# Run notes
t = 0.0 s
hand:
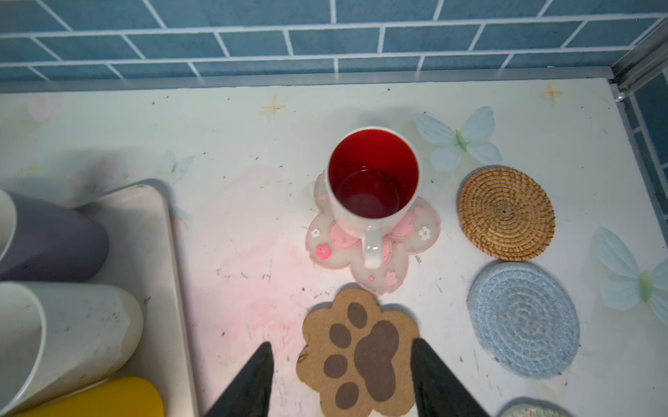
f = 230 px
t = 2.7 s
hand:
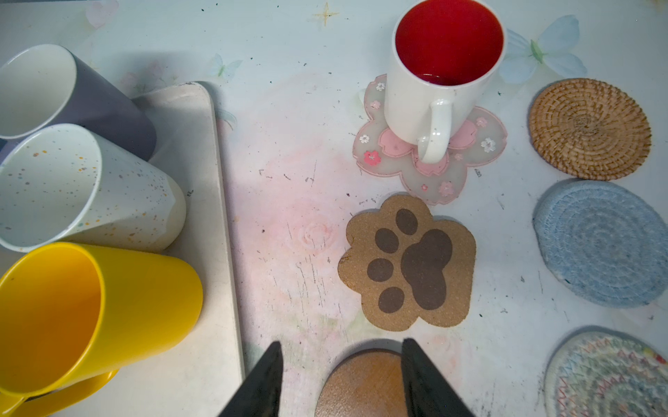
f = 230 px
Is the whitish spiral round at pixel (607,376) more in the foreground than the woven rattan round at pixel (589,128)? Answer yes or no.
yes
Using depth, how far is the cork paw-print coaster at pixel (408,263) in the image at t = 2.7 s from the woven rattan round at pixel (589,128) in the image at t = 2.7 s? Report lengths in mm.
around 226 millimetres
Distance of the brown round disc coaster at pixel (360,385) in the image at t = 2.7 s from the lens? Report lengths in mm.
around 196 millimetres
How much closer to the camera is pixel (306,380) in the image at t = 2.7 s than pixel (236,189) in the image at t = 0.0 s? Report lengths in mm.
94 millimetres
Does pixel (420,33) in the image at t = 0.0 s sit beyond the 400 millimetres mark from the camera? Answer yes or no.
no
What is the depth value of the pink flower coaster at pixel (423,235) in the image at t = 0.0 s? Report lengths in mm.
around 277 millimetres
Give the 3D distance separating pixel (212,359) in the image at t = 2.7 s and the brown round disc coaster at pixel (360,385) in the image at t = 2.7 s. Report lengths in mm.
around 140 millimetres
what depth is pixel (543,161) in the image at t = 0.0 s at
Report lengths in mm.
around 304 millimetres
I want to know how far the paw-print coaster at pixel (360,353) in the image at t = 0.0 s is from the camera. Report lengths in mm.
around 245 millimetres
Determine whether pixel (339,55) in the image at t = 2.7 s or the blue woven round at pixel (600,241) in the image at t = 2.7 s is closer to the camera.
the blue woven round at pixel (600,241) in the image at t = 2.7 s
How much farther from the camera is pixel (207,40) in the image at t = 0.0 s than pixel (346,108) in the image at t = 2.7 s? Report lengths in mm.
55 millimetres
